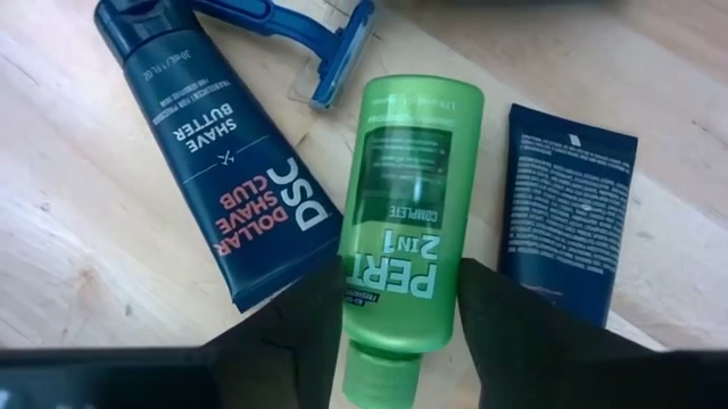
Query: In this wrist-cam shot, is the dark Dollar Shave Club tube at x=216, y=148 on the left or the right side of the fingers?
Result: Left.
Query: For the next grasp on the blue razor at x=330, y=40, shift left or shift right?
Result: Left.
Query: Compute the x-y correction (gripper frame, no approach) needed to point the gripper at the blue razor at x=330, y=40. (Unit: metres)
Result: 0.022 m left and 0.066 m up.
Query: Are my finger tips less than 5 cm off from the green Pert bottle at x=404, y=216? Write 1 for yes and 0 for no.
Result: 1
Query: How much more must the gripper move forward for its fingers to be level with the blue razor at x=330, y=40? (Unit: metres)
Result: ~0.035 m.
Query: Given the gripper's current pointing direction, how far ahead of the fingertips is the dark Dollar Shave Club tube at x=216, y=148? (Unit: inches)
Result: ~0.4 in.
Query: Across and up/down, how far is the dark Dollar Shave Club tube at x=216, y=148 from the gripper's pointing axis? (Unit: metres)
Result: 0.054 m left and 0.035 m up.
